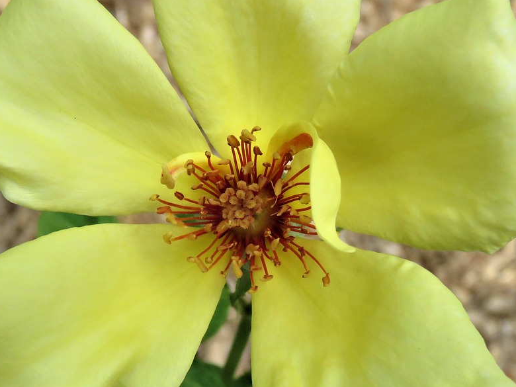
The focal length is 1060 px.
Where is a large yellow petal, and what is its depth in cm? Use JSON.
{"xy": [73, 326], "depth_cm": 14.0}
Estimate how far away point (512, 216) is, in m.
0.14
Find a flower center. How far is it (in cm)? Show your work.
Pixel: (245, 210)
Edge pixels: (153, 194), (313, 223)
Apparent span = √((313 − 153)² + (223 − 194)²) = 163 px
True span ≈ 2.3 cm
Distance from the camera = focal length × true span ÷ apparent span = 1060 × 2.3 ÷ 163 = 15.0 cm
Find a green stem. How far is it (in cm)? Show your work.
Pixel: (238, 345)
Edge pixels: (225, 385), (248, 306)
Apparent span = √((248 − 225)² + (385 − 306)²) = 82 px
True span ≈ 1.2 cm
Distance from the camera = focal length × true span ÷ apparent span = 1060 × 1.2 ÷ 82 = 15.5 cm
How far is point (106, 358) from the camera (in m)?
0.14
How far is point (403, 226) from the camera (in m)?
0.14
